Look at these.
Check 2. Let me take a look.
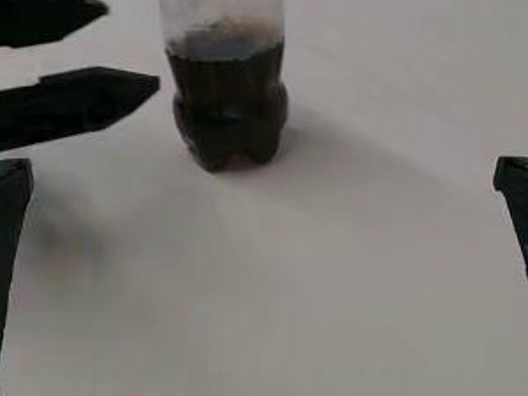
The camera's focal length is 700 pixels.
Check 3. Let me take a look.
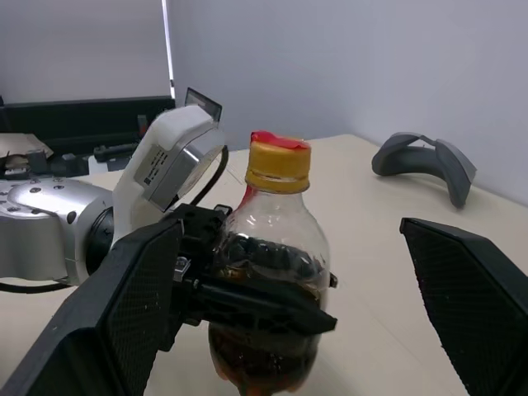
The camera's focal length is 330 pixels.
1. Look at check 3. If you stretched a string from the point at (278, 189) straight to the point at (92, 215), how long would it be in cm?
11.3 centimeters
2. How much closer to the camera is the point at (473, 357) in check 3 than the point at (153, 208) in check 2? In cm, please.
28.6 centimeters
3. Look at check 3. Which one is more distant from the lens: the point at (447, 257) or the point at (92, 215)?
The point at (92, 215)
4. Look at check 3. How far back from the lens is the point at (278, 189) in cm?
14.9 centimeters
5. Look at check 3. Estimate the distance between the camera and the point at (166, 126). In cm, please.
13.6 centimeters
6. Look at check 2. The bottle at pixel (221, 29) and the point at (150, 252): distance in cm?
10.9 centimeters
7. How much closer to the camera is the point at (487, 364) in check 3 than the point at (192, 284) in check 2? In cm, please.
24.7 centimeters
